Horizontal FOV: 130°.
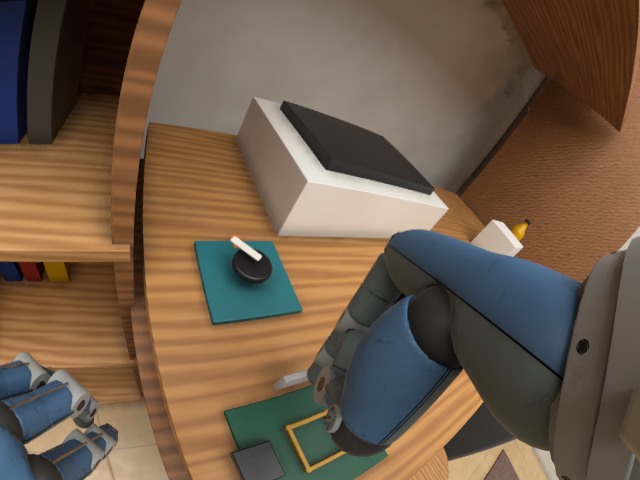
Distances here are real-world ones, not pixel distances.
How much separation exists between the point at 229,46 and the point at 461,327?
981 millimetres

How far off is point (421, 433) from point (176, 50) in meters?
1.123

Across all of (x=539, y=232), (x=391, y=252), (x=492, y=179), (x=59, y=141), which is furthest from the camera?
(x=492, y=179)

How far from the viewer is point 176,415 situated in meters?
0.234

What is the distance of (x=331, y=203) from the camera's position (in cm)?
51.3

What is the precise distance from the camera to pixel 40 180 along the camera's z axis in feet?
0.837

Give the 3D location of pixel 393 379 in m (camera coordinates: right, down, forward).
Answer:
(0.031, 0.058, 0.105)

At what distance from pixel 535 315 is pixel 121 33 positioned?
75.9 cm

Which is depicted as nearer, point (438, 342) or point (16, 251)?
point (438, 342)

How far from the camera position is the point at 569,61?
0.703 metres

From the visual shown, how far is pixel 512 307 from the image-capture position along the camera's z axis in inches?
2.80

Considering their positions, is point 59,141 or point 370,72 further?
point 370,72

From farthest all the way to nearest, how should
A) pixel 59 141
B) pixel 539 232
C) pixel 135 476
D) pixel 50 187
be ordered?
pixel 539 232, pixel 135 476, pixel 59 141, pixel 50 187

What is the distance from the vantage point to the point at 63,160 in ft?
0.981

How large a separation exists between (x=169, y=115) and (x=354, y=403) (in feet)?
3.358

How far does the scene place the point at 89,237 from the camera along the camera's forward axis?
25.9 centimetres

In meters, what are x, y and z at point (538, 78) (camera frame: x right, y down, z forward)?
(1.633, -1.207, 1.418)

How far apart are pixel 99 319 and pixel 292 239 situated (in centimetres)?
51.8

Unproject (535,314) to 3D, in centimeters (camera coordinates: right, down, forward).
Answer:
(6.2, 2.1, 6.3)

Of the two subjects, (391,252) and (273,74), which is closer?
(391,252)

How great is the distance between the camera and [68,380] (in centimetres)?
12.9

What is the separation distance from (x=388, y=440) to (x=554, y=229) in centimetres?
160.3

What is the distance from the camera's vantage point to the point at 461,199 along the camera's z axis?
1.606 metres
